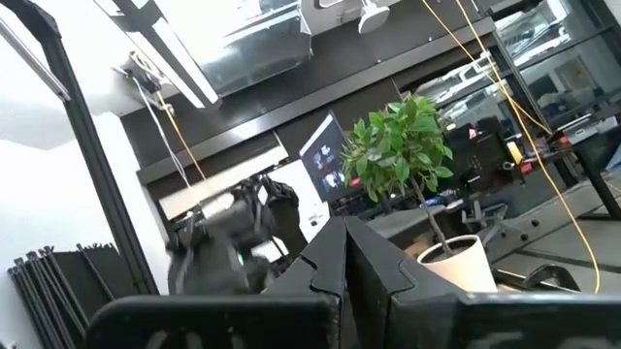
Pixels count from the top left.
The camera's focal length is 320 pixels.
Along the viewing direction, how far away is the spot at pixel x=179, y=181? About 3.55 metres.
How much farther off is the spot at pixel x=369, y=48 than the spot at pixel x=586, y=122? About 1.15 metres.
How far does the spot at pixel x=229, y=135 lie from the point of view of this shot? About 3.52 metres.
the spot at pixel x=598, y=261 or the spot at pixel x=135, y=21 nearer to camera The spot at pixel x=135, y=21.
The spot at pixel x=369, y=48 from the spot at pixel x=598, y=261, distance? About 2.81 metres.
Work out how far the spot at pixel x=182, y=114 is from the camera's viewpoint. About 3.55 metres.
